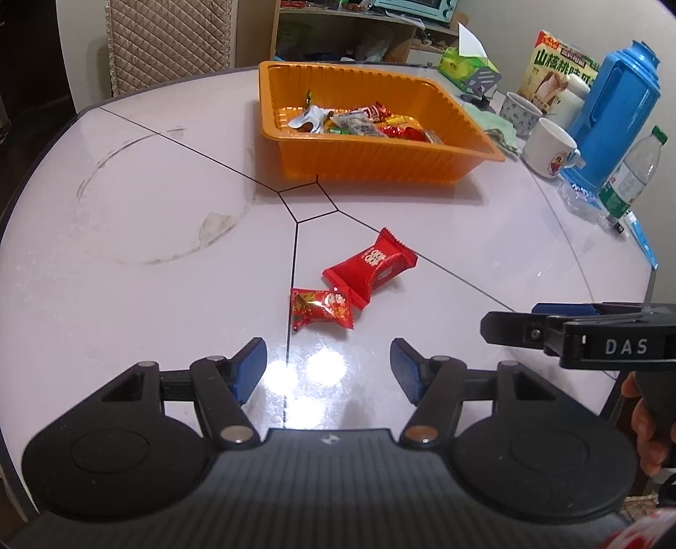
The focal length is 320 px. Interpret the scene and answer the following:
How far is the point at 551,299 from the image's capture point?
0.30 metres

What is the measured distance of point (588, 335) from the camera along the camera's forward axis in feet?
0.35

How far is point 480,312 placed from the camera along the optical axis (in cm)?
26.9

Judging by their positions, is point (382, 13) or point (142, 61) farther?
point (382, 13)

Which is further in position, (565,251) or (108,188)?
(565,251)

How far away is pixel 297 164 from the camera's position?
0.31 meters

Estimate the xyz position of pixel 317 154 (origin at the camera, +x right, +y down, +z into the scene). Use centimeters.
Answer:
(-1.3, -11.0, 29.5)

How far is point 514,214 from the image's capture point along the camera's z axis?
368 mm

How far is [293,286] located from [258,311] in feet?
0.12

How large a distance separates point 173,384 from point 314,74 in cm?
43.1

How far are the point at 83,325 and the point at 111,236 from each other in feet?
0.30

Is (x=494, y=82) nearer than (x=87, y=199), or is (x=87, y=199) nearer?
(x=87, y=199)

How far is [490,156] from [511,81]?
1.11 meters

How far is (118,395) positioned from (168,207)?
24.9 cm

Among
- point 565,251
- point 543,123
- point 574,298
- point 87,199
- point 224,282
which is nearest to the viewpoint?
point 224,282

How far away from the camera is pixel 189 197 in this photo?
11.37 inches

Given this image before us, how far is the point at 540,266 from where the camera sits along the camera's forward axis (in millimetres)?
323

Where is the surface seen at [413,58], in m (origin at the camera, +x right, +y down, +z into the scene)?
(0.358, -0.900, 1.109)

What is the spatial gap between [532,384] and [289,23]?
152.5 cm

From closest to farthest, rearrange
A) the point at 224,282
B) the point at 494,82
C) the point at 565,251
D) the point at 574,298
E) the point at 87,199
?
the point at 224,282 < the point at 87,199 < the point at 574,298 < the point at 565,251 < the point at 494,82

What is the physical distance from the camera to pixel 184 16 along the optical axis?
0.70 m

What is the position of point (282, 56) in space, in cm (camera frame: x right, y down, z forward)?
(-20.6, -90.4, 112.5)

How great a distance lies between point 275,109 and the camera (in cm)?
38.8
